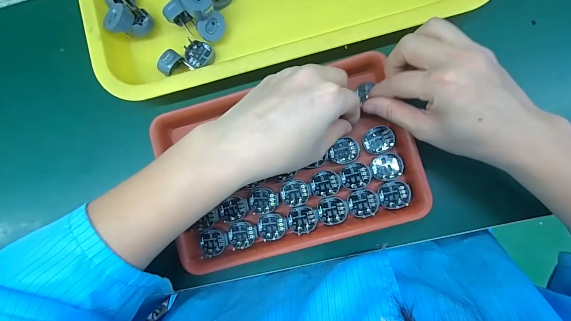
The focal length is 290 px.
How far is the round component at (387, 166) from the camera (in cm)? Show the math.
Edges: (370, 166), (404, 166)
Physical size: about 3.1 cm
Apparent size = 404 - 370 = 34 px
Distance = focal length * physical size / apparent size = 290 * 3.1 / 34 = 26.4 cm
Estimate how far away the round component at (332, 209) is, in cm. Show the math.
Edges: (316, 210), (348, 210)
Physical size: about 3.0 cm
Apparent size = 348 - 316 = 32 px
Distance = focal length * physical size / apparent size = 290 * 3.0 / 32 = 27.2 cm
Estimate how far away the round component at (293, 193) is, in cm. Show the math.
Edges: (280, 193), (310, 193)
Physical size: about 2.9 cm
Apparent size = 310 - 280 = 30 px
Distance = focal length * physical size / apparent size = 290 * 2.9 / 30 = 28.0 cm
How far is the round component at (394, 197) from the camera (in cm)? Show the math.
Edges: (378, 195), (411, 195)
Physical size: about 3.1 cm
Apparent size = 411 - 378 = 33 px
Distance = focal length * physical size / apparent size = 290 * 3.1 / 33 = 27.2 cm
